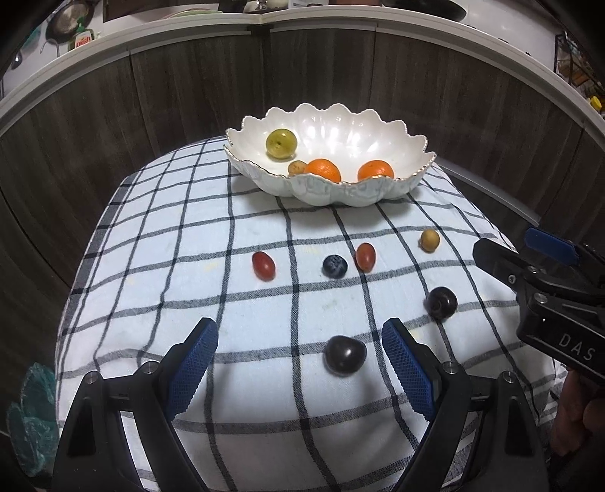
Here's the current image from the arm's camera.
Taking 3 inches as the threshold, is the dark fruit at (345, 356) beyond it from the camera? (Y/N) -> Y
How far from the white bowl at (397, 133) is the checked cloth at (151, 265), in inches? Number only. -> 15.6
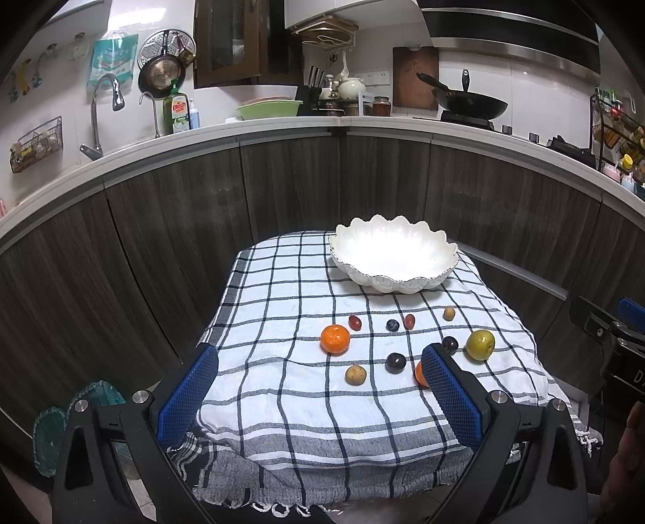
Taking 10 inches as the threshold, is the blueberry at (392, 324) beyond it from the camera? (Y/N) -> Y
How far from the table at (282, 423) is the brown longan-like fruit at (356, 375), in inches? Number only. -> 4.4
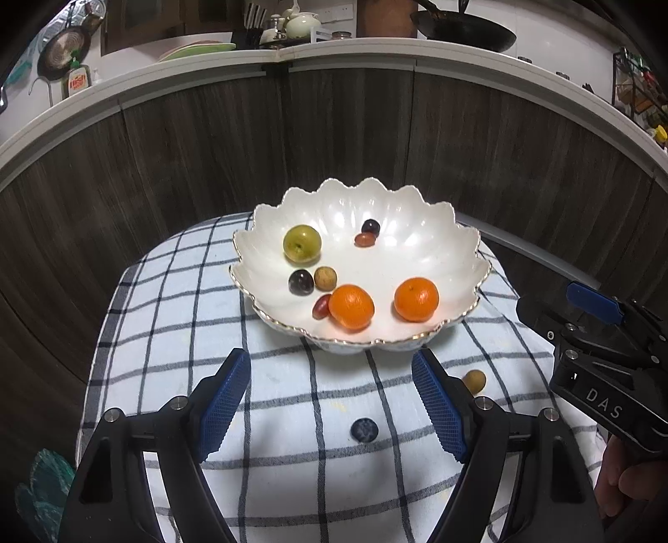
Taking 6 inches as the threshold, is the bowl at (416, 234) beyond it from the camera? (Y/N) -> Y
How far from the white cloth at (175, 333) is the bowl at (416, 234), in inches? Number only. -> 13.3
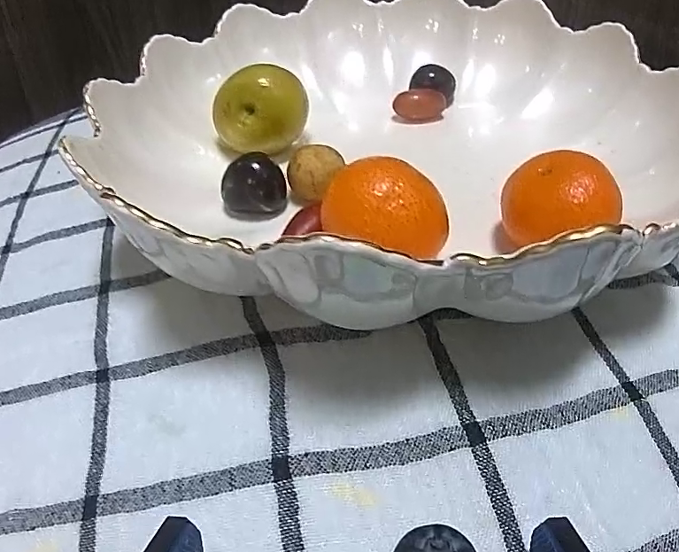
Taking 4 inches as the threshold, is the scalloped white bowl at (550, 303) beyond it from the camera? (Y/N) -> Y
How far from the scalloped white bowl at (550, 303) is the spot at pixel (290, 384), in inches? Number only. -> 3.4
